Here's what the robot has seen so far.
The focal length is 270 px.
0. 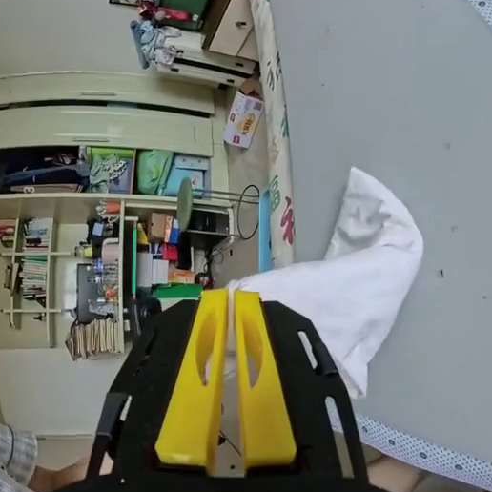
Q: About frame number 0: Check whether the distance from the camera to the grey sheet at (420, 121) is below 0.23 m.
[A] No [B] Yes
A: A
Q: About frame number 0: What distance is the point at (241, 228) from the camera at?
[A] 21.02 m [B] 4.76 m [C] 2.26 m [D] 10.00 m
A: C
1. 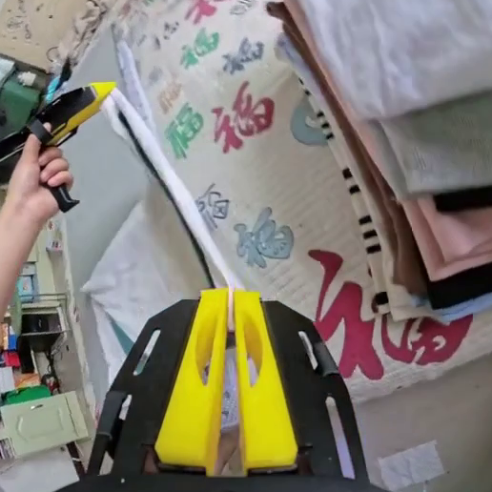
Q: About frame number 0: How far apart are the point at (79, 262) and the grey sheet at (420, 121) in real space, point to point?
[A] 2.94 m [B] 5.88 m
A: A
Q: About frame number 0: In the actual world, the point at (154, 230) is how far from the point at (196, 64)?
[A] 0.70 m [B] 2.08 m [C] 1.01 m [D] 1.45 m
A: D
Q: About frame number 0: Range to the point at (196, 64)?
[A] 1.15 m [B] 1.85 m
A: B
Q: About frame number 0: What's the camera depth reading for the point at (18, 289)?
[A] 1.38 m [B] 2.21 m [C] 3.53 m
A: B
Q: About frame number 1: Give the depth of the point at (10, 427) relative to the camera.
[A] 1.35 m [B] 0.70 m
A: A
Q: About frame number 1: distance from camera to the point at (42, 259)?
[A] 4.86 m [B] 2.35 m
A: B
